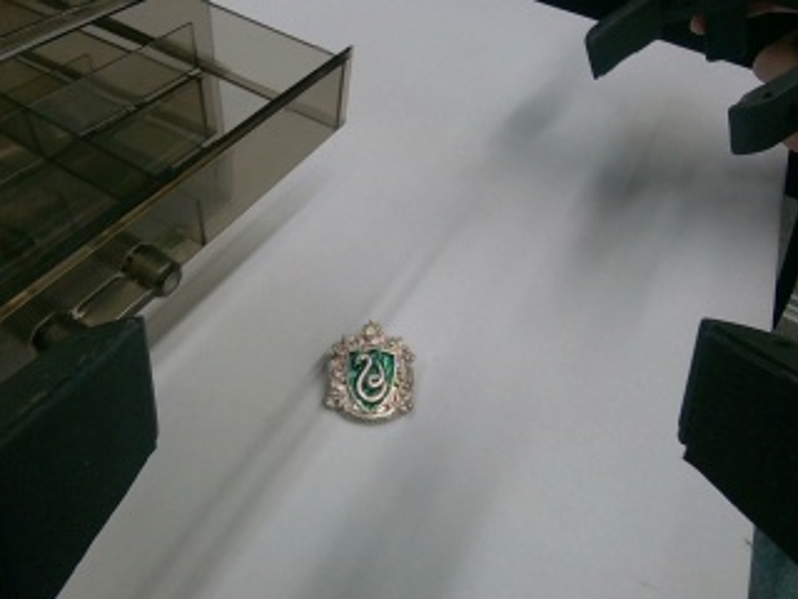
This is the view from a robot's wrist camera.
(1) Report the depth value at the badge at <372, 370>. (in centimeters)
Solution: About 20.9 cm.
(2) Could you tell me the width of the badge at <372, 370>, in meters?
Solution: About 0.033 m.
